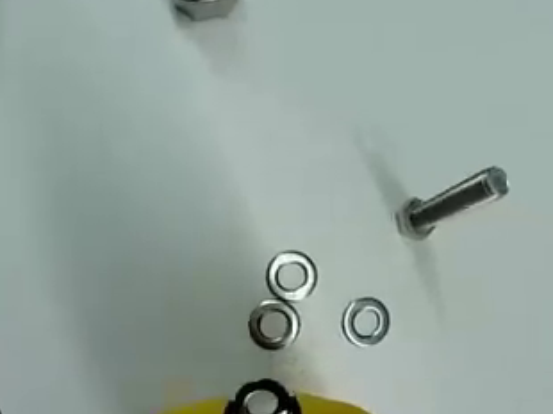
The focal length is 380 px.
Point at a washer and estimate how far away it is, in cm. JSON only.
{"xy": [289, 257], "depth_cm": 14.5}
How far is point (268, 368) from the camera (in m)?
0.14
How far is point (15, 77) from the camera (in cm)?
16.2
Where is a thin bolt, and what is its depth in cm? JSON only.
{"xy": [480, 190], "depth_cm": 9.3}
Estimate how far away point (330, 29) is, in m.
0.16
